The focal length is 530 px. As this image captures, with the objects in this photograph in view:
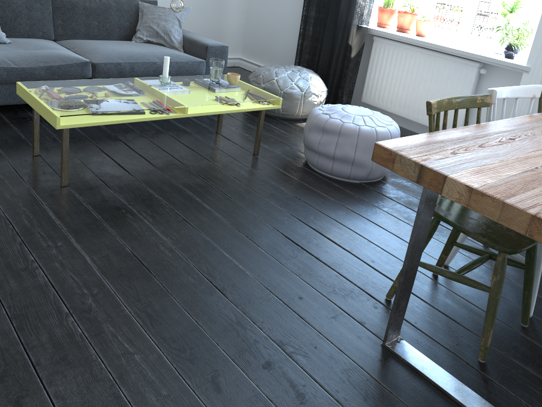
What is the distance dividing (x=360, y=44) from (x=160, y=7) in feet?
5.75

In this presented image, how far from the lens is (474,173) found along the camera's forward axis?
5.07 ft

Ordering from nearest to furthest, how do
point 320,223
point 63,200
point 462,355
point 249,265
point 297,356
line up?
point 297,356
point 462,355
point 249,265
point 63,200
point 320,223

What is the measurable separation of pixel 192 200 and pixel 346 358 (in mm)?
1204

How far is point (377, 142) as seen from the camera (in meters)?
1.66

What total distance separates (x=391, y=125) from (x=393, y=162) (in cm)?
169

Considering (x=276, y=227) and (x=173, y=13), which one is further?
(x=173, y=13)

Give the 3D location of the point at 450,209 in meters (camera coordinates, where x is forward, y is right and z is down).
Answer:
(1.97, 0.66, 0.02)

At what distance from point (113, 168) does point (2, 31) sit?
1.75m

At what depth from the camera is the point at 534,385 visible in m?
1.87

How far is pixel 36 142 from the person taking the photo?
2.86m

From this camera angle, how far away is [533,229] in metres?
1.34

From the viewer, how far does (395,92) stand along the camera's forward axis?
14.5 ft

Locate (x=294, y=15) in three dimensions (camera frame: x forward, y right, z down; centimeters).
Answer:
(509, 23, -186)

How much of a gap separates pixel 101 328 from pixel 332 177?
6.04 ft

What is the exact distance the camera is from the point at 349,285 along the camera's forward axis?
2238mm

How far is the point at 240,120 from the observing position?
403 cm

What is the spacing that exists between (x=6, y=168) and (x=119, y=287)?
1192 mm

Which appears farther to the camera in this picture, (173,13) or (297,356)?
(173,13)

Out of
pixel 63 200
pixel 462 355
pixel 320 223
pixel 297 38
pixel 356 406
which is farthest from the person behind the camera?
pixel 297 38

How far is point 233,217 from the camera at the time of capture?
2.61 m

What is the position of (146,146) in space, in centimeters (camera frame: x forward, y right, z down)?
(326, -78, -35)

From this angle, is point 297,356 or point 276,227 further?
point 276,227
